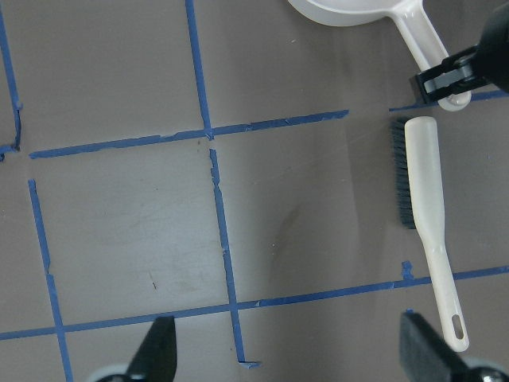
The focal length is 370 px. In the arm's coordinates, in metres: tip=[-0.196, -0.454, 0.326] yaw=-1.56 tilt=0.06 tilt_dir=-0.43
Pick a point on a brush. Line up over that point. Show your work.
Brush: at (414, 135)
Where the gripper would land: (262, 219)
Gap right in the picture ≈ 0.181 m
Gap up in the picture ≈ 0.103 m
Picture right, in the arm's axes = (cos(yaw), sin(yaw)) = (cos(-1.56), sin(-1.56)) = (0.011, -1.000)
Picture up, in the arm's axes = (-sin(yaw), cos(yaw)) = (1.000, 0.011)
Move = gap right * picture right + gap up * picture up = 0.181 * (0.011, -1.000) + 0.103 * (1.000, 0.011) = (0.105, -0.180) m
Target = tip + move = (-0.196, -0.454) + (0.105, -0.180) = (-0.091, -0.634) m
Distance to move = sqrt(0.105^2 + (-0.180)^2) = 0.208 m
Lined up before the move (within 0.02 m)? 0.208 >= 0.02, so no
